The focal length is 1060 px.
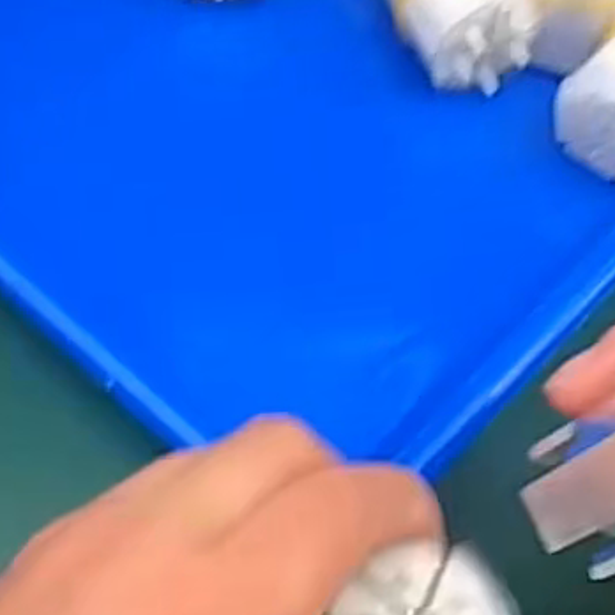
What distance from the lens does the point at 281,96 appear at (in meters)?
0.39

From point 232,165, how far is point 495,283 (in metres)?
0.10

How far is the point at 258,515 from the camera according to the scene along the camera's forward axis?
20.8 cm

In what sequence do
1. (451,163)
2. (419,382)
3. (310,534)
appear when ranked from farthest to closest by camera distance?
(451,163)
(419,382)
(310,534)

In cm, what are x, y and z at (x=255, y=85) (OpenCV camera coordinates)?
(-2.0, -8.1, 38.9)

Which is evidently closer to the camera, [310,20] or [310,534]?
[310,534]

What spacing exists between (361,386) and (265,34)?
0.484 ft

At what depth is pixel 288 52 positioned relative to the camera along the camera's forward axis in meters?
0.40

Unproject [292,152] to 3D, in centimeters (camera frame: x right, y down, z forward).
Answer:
(-0.6, -5.4, 37.6)

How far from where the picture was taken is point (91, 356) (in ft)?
0.93

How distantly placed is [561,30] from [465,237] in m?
0.07

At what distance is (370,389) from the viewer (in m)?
0.34

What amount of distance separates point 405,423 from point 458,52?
0.401 ft

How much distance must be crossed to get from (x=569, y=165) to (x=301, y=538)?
0.20m

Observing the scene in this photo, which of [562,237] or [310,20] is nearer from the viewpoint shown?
[562,237]

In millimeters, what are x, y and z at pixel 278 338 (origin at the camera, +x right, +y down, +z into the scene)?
(-10, 10, 342)

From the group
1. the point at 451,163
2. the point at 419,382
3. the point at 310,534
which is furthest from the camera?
the point at 451,163

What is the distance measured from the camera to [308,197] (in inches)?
14.51

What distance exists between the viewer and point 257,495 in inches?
8.41

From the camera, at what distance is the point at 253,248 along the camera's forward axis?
359 mm

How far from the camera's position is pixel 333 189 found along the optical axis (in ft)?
1.21
